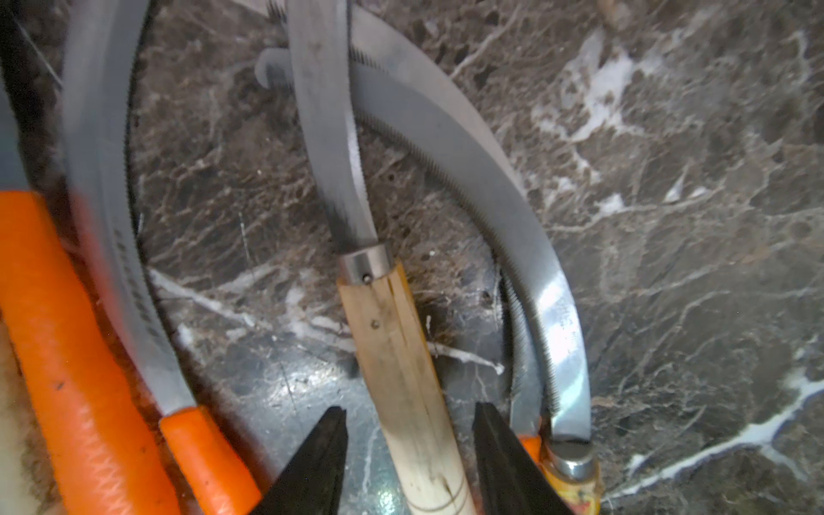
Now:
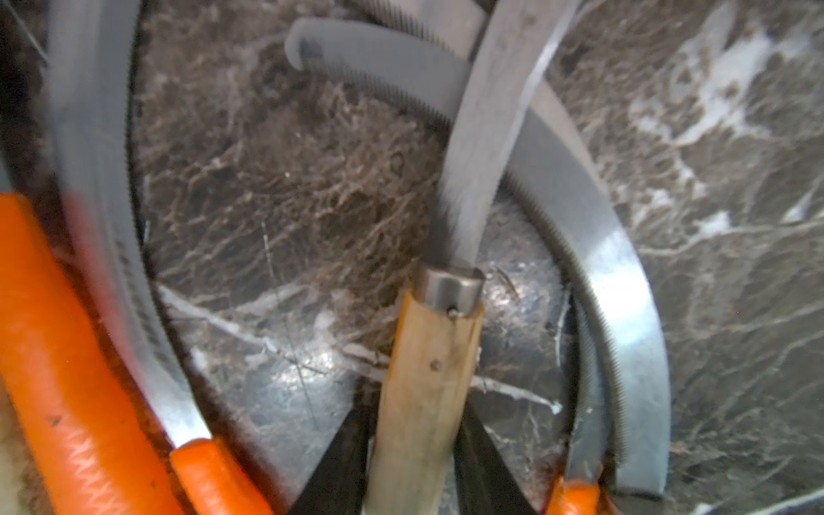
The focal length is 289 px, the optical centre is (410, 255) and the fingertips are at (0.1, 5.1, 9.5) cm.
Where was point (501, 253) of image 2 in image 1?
[440, 233]
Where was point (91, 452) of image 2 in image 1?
[88, 416]
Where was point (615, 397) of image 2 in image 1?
[542, 353]
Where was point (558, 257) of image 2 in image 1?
[485, 235]
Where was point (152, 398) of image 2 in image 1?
[144, 371]
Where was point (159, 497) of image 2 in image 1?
[148, 462]
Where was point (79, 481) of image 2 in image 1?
[78, 442]
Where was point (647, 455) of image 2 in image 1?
[574, 404]
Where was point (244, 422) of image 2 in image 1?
[226, 393]
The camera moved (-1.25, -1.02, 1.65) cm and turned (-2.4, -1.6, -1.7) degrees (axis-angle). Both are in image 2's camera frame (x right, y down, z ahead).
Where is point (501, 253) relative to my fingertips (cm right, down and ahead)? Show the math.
In image 1: (440, 233)
Lens distortion: small
With the camera's turn undone = (440, 233) rotated by (2.4, 1.6, 1.7) degrees = (449, 222)
Shift in x = 449 - 501 = -52 px
Pixels from centre = 449 - 410 = 39 px
Depth = (focal length * move right - pixels from centre * move ahead) / shift = (289 * (-1.25) - 39 * 1.65) / (-52) = (-361.25 - 64.35) / (-52) = -425.6 / (-52) = 8.2 cm
Right of the camera = (x - centre x) * depth / focal length = (501 - 410) * 8.2 / 289 = 2.6 cm
Down from the camera = (y - centre y) * depth / focal length = (253 - 255) * 8.2 / 289 = -0.1 cm
Offset = (right, down, depth) - fingertips = (2.6, -0.1, 8.2) - (0.1, 5.1, 9.5) = (2.5, -5.2, -1.3) cm
Between the fingers? no
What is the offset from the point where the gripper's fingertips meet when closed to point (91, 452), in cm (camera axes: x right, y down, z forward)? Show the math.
In image 1: (88, 416)
Lens distortion: small
With the camera's turn undone = (88, 416) rotated by (2.4, 1.6, 1.7) degrees = (108, 387)
Shift in y = 387 - 452 = -65 px
Pixels from centre = 387 - 255 = 132 px
Depth = (focal length * move down - pixels from centre * move ahead) / shift = (289 * (-1.02) - 132 * 1.65) / (-65) = (-294.78 - 217.8) / (-65) = -512.58 / (-65) = 7.9 cm
Right of the camera ≈ -8.8 cm
Down from the camera ≈ 5.0 cm
Offset = (right, down, depth) - fingertips = (-8.8, 5.0, 7.9) - (0.1, 5.1, 9.5) = (-8.9, -0.1, -1.6) cm
Between the fingers? no
